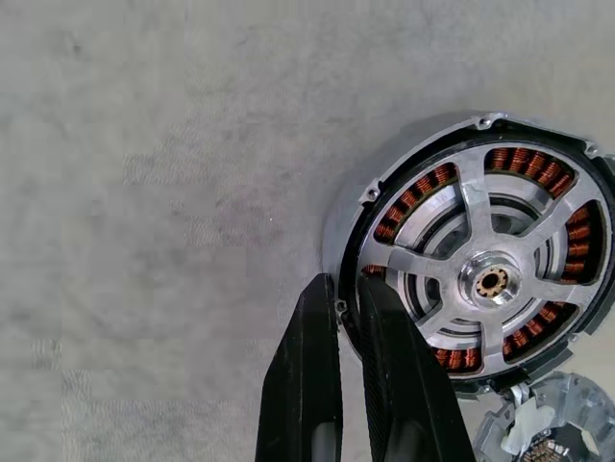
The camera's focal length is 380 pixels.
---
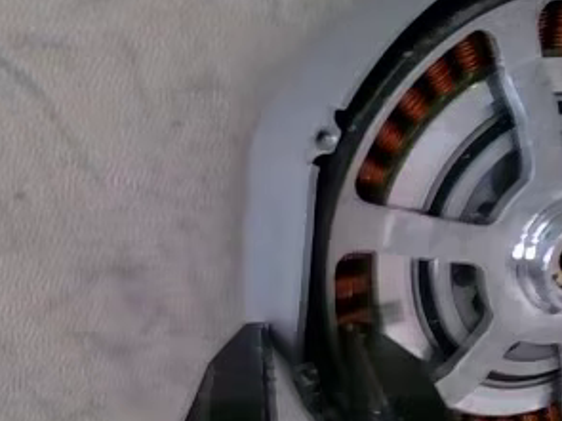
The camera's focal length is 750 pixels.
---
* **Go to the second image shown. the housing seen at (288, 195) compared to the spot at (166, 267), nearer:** The housing seen at (288, 195).
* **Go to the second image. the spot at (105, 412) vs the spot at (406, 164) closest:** The spot at (406, 164).
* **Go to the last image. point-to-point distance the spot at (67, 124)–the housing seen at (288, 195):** 4.2 centimetres.
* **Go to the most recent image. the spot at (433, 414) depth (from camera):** 7.9 centimetres.
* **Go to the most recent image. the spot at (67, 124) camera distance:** 12.1 centimetres.
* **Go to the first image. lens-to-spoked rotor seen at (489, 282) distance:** 10.5 centimetres.
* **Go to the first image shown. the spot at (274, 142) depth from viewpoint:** 12.2 centimetres.
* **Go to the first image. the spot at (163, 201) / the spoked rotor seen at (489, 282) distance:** 10.0 centimetres.
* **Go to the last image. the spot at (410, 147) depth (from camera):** 10.8 centimetres.
